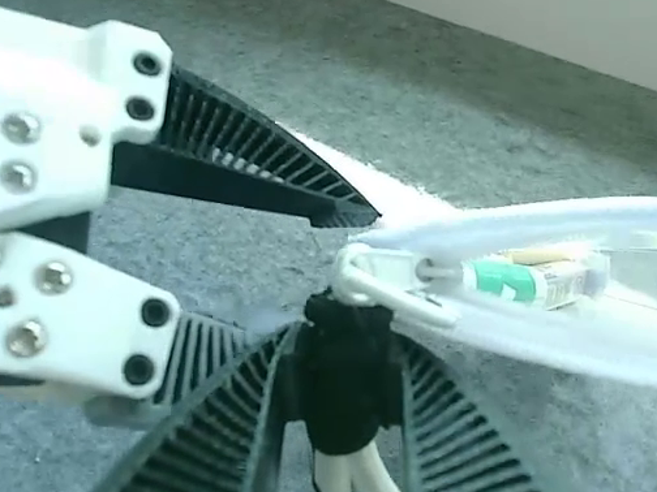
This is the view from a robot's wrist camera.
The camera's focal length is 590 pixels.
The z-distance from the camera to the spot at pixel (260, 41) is 51 cm.
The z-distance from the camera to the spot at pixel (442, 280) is 13 cm.
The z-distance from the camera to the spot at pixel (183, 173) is 15 cm.
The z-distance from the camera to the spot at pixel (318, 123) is 43 cm.
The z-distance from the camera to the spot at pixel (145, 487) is 8 cm.
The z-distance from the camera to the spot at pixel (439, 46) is 51 cm.
